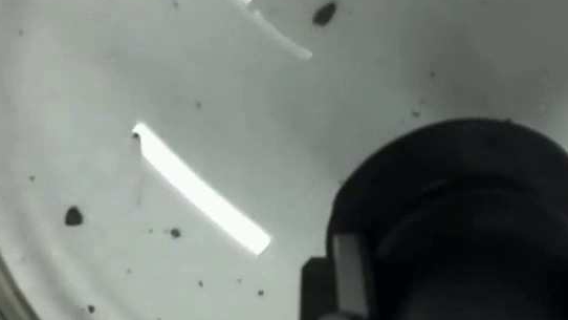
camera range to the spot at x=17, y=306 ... 224 mm.
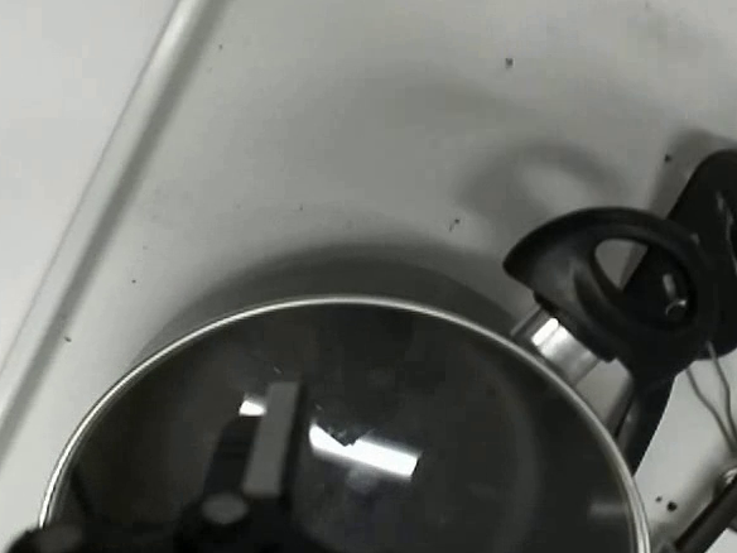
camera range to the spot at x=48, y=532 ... 107 mm.
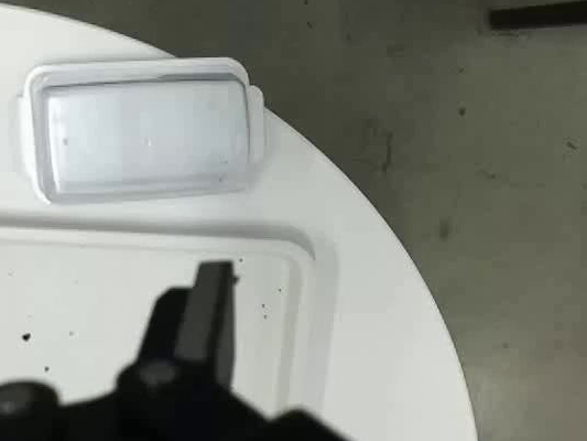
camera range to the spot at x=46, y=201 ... 563 mm.
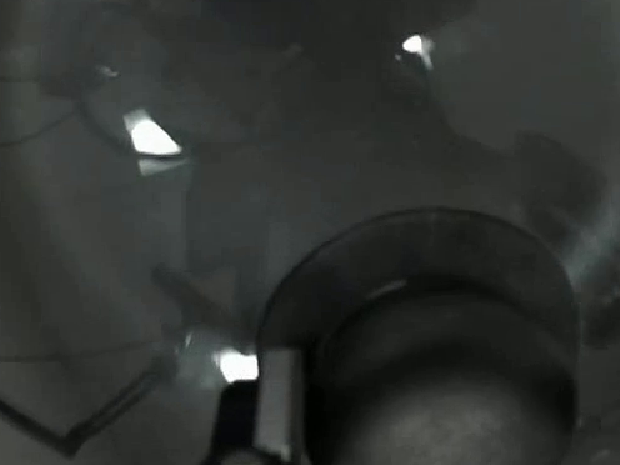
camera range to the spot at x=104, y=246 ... 295 mm.
